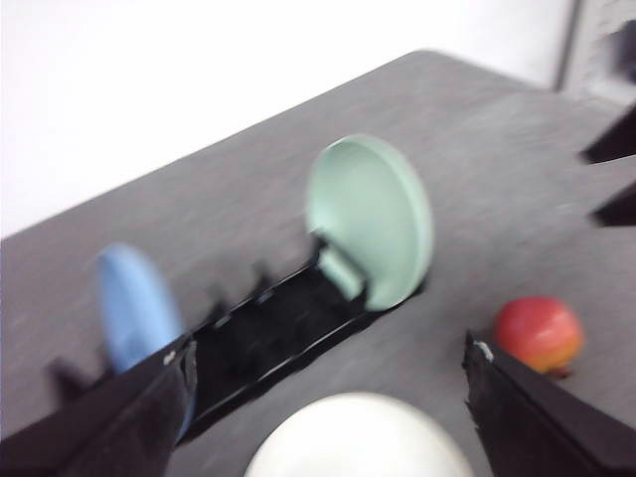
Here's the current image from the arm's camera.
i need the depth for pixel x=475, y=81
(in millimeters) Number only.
919

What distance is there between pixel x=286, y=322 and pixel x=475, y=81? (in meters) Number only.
0.671

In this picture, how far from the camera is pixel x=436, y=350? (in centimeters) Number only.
50.9

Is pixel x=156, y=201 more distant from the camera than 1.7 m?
nope

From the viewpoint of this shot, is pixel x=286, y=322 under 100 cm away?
yep

